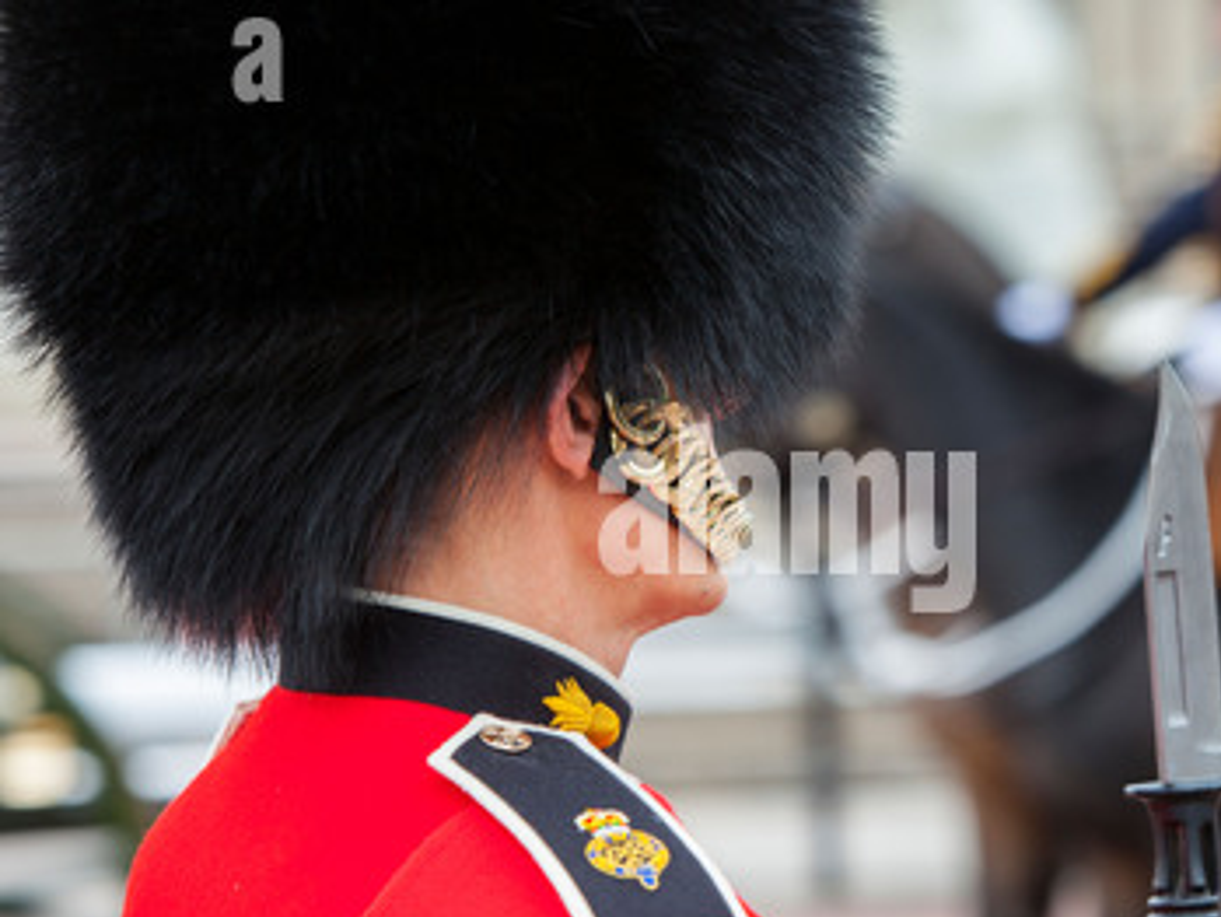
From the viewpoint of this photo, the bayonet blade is 1.6 m away.
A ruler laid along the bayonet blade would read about 0.2 m.
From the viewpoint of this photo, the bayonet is 1.6 m away.
